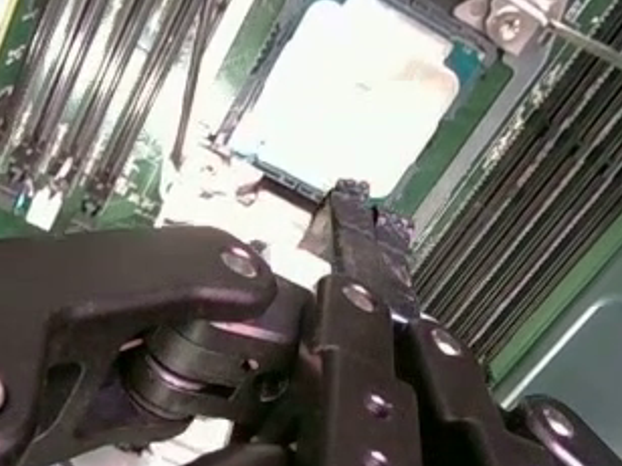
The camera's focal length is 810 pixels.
Is point (382, 299) farther from the camera than point (558, 309)? True or false?
Answer: False.
How far back is point (303, 1) relative to point (370, 354), as seen by the camera? No need to be exact.
Answer: 3 inches.
What is the depth value of point (227, 384)? No need to be exact.
Answer: 4 inches.
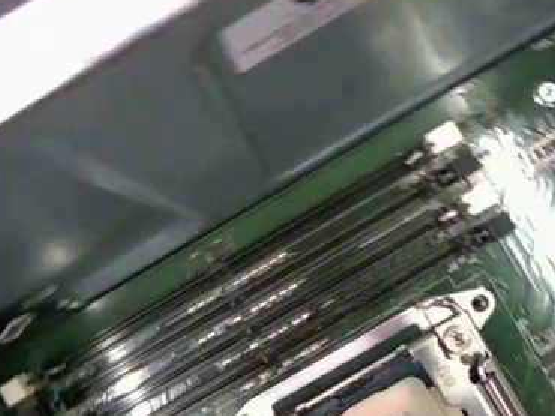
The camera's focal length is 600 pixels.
What is the depth value of point (240, 95)? No need to be exact.
Answer: 4 inches.
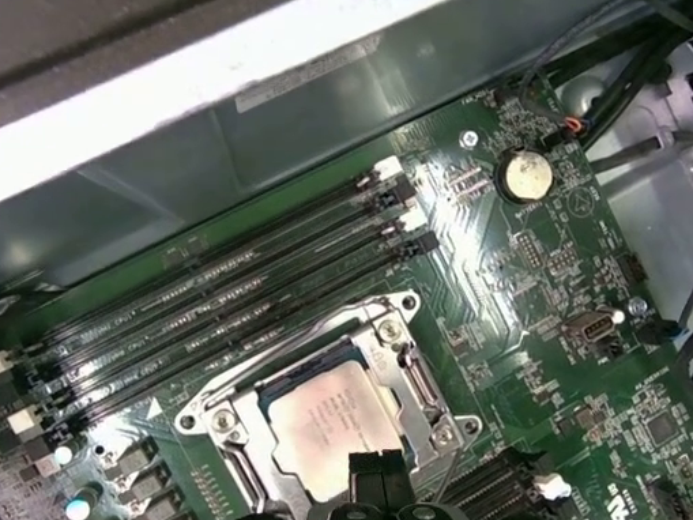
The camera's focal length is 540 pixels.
What is the depth value of the green circuit board seen at (568, 395)? No need to be exact.
Answer: 9 inches.
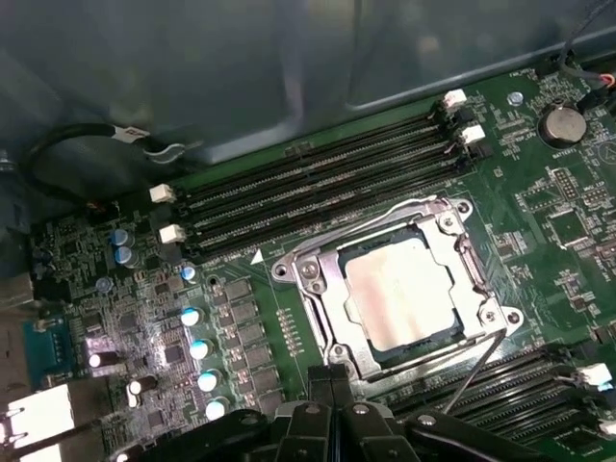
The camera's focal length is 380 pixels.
What is the depth value of point (199, 329)? No need to be exact.
Answer: 7 inches.
